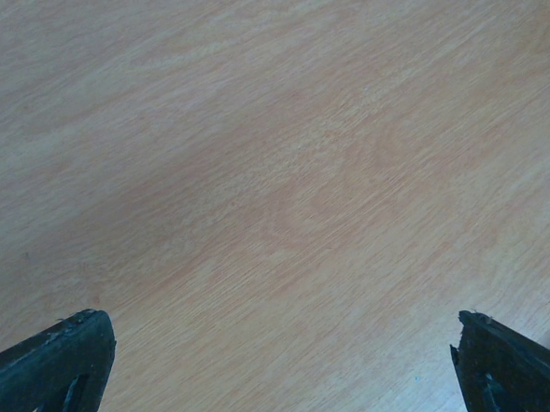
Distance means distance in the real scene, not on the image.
Straight-line distance, the point at (x=221, y=53) to the point at (x=302, y=225): 6 in.
Comparing how far the point at (x=484, y=360) and the point at (x=221, y=53) are from the camera, the nearer is the point at (x=484, y=360).
The range from the camera to the point at (x=462, y=404) is 10 in.
Between the point at (x=302, y=225) and the point at (x=387, y=1), the one that comes first in depth is the point at (x=302, y=225).
The real-world distance between the point at (x=462, y=404) and the point at (x=482, y=83) is approximately 10 in.
Along the camera's viewing axis, the point at (x=482, y=83) is 13 in out.
The z-distance from the camera to the point at (x=447, y=77) is 13 in.
